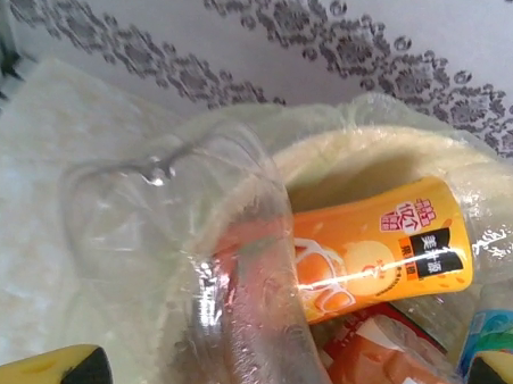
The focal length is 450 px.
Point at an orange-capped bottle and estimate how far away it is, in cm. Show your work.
Position in the image: (476, 225)
Edges: (442, 177), (467, 286)
Apparent span = sqrt((467 - 442)^2 + (286 - 177)^2) = 112 px
Physical span: about 5.6 cm
Distance from the camera = focal length * physical span / apparent span = 450 * 5.6 / 112 = 22.5 cm
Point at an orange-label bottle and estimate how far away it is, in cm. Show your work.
Position in the image: (397, 243)
Edges: (369, 199), (391, 299)
Apparent span = sqrt((391 - 369)^2 + (299 - 199)^2) = 102 px
Physical span: about 5.2 cm
Distance from the camera = focal length * physical span / apparent span = 450 * 5.2 / 102 = 22.9 cm
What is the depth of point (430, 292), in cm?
22.4
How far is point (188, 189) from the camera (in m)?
0.17
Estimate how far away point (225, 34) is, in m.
0.40
